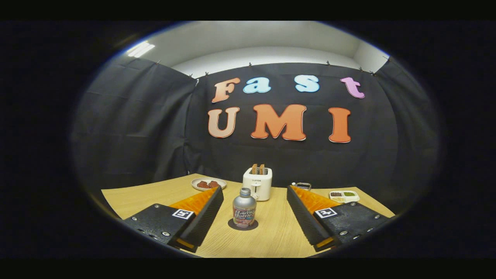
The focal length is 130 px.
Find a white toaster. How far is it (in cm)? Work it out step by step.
Pixel: (257, 182)
Edge pixels: (242, 184), (271, 184)
Span in pixels = 271 - 242 = 29 px
Physical span: about 12.4 cm
Distance = focal length * physical span / span in pixels = 130 * 12.4 / 29 = 55.6 cm
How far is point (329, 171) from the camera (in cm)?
67.8
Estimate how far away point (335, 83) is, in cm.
63.8
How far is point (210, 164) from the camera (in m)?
0.965
